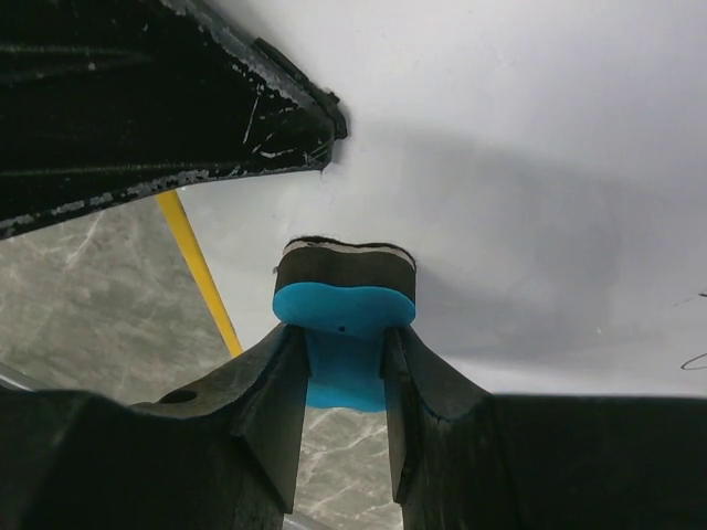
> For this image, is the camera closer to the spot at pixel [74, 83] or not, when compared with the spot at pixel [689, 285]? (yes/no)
yes
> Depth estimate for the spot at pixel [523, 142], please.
The distance from the camera to the spot at pixel [523, 142] is 87 millimetres.
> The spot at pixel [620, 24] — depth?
The range from the camera to the spot at pixel [620, 24] is 69 millimetres.
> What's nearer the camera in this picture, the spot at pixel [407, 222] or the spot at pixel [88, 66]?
Looking at the spot at pixel [407, 222] and the spot at pixel [88, 66], what sits nearer the lens is the spot at pixel [88, 66].
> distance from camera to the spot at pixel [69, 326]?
The depth of the spot at pixel [69, 326] is 318 millimetres.
